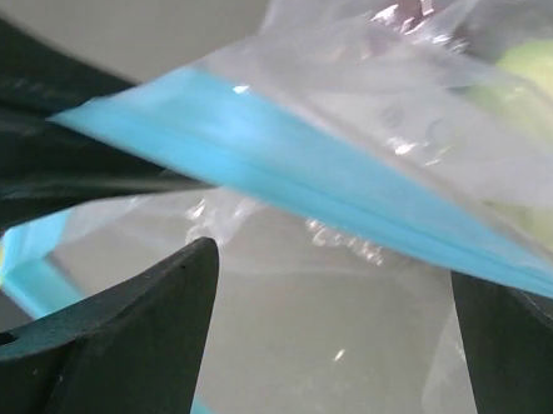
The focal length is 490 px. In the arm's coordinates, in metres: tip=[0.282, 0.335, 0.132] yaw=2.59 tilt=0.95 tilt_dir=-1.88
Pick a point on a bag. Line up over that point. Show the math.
Bag: at (335, 369)
Spot straight below the gripper: (404, 227)
Error right in the image ≈ -0.040 m
Error up in the image ≈ -0.081 m
Image right, in the arm's axes = (cos(yaw), sin(yaw)) = (cos(2.59), sin(2.59)) = (-0.852, 0.524)
Image up, in the arm's axes = (-sin(yaw), cos(yaw)) = (-0.524, -0.852)
Move = error right * image right + error up * image up = -0.040 * (-0.852, 0.524) + (-0.081) * (-0.524, -0.852) = (0.077, 0.048) m
New position = tip + move = (0.282, 0.335) + (0.077, 0.048) = (0.359, 0.383) m
Length of the move = sqrt(0.077^2 + 0.048^2) = 0.091 m
Lined up before the move (within 0.02 m)? 0.091 >= 0.02, so no
